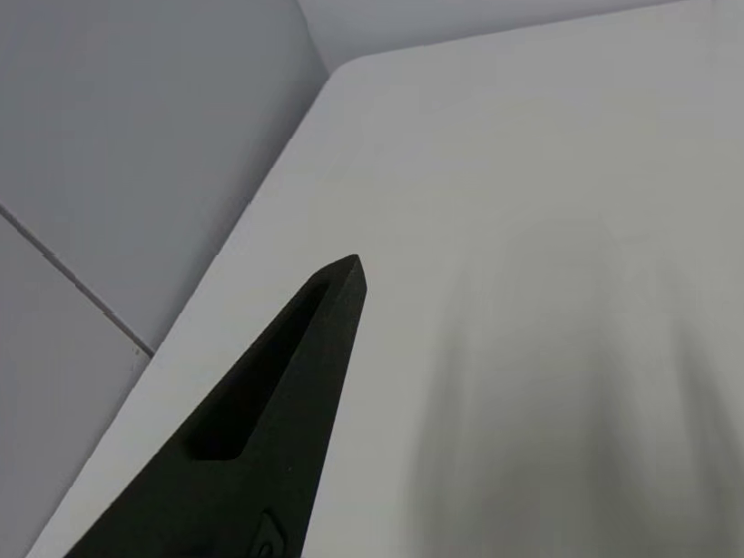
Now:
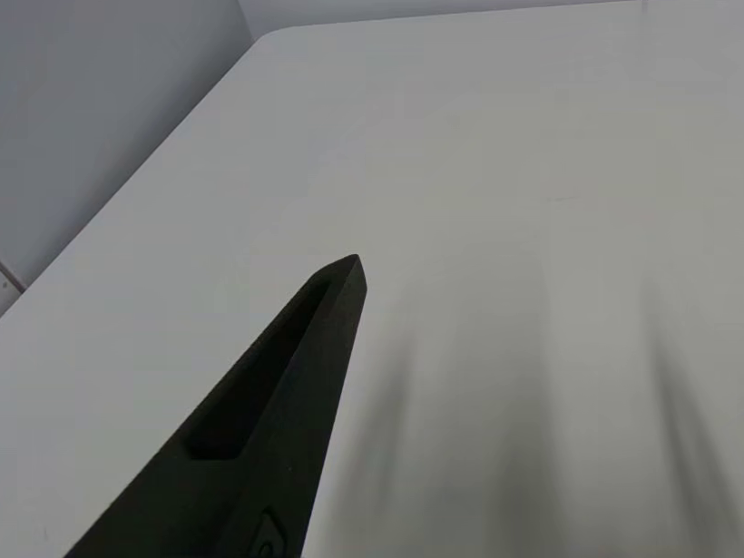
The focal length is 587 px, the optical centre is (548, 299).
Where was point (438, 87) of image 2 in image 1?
[507, 115]
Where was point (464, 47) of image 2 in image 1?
[530, 66]
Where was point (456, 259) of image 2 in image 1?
[536, 314]
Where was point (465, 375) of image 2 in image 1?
[551, 443]
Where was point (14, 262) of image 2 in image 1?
[141, 326]
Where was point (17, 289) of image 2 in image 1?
[147, 354]
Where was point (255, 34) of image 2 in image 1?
[330, 68]
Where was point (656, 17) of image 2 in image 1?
[728, 16]
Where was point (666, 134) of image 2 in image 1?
[743, 159]
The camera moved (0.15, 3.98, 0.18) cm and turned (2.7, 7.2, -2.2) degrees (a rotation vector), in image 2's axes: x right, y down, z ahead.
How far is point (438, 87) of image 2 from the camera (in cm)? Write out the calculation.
In image 1: (507, 115)
Lens distortion: small
Without the rotation = (507, 115) rotated by (-2.7, -7.2, 2.2) degrees = (440, 139)
Parallax in y = 139 - 87 = 52 px
Pixels from centre = 139 - 299 = -160 px
Depth = (focal length * move down - pixels from centre * move ahead) / parallax = (587 * 3.98 - (-160) * 0.18) / 52 = (2336.26 - (-28.8)) / 52 = 2365.06 / 52 = 45.5 cm
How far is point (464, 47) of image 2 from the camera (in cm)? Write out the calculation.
In image 1: (530, 66)
Lens distortion: small
Without the rotation = (530, 66) rotated by (-2.7, -7.2, 2.2) degrees = (465, 93)
Parallax in y = 93 - 47 = 46 px
Pixels from centre = 93 - 299 = -206 px
Depth = (focal length * move down - pixels from centre * move ahead) / parallax = (587 * 3.98 - (-206) * 0.18) / 46 = (2336.26 - (-37.08)) / 46 = 2373.34 / 46 = 51.6 cm
